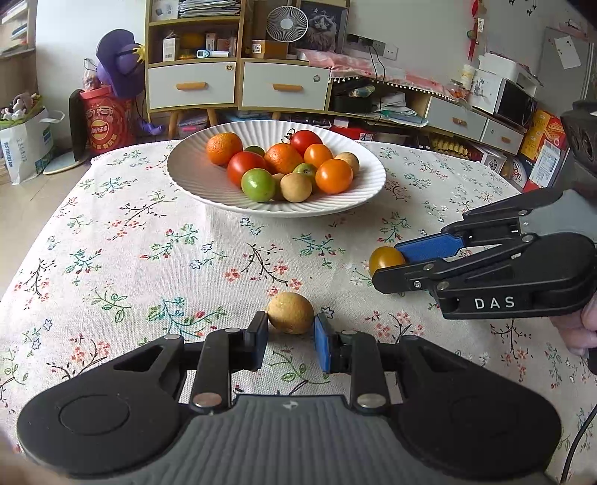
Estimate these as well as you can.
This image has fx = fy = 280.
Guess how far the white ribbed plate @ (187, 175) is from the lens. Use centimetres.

22.3 centimetres.

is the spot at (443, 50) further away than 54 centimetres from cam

Yes.

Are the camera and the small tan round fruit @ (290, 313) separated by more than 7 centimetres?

Yes.

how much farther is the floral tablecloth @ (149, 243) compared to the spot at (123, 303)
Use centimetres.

4.6 centimetres.

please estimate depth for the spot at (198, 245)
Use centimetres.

20.9 centimetres.

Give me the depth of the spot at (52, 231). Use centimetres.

20.2 centimetres.

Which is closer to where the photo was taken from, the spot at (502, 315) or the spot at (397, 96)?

The spot at (502, 315).

